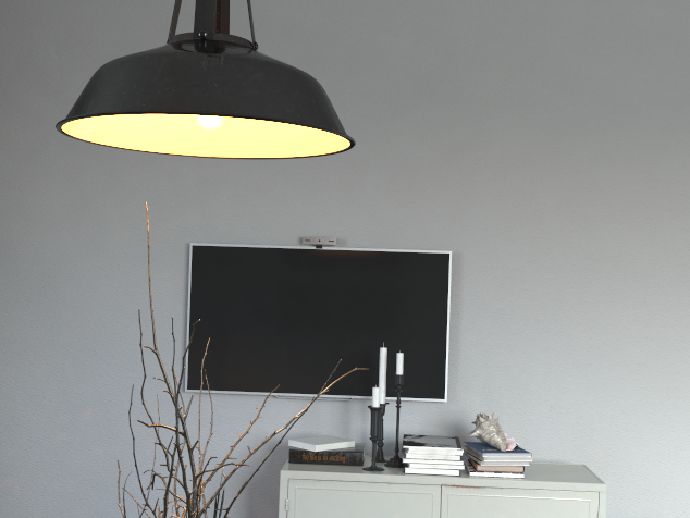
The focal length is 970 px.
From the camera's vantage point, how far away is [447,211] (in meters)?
3.92

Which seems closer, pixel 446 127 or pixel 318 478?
pixel 318 478

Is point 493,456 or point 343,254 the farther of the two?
point 343,254

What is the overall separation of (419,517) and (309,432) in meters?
0.71

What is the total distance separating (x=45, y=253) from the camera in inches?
158

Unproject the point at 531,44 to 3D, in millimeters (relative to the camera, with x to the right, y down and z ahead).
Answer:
(757, -870, 3928)

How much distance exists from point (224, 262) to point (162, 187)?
41cm

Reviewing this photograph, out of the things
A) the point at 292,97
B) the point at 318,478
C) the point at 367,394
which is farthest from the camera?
the point at 367,394

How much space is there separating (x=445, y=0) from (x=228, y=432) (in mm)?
1975

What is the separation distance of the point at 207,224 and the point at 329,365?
2.50ft

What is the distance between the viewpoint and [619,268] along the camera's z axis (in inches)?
153

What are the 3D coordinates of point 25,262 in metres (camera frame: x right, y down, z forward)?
(-1.32, 0.02, 4.01)

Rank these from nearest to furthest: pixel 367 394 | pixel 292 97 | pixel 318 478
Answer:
pixel 292 97 < pixel 318 478 < pixel 367 394

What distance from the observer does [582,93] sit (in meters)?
3.91

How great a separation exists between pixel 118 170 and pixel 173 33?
7.90 ft

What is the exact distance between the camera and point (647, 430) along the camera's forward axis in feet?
12.7

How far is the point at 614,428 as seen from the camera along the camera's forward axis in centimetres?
387

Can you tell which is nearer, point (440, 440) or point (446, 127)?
point (440, 440)

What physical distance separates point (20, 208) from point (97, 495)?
1.23 m

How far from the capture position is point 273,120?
4.75ft

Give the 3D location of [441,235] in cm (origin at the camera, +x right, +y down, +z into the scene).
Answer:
(39, -9, 392)

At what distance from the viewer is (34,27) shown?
4037 millimetres

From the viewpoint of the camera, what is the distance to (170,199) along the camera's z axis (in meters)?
3.99
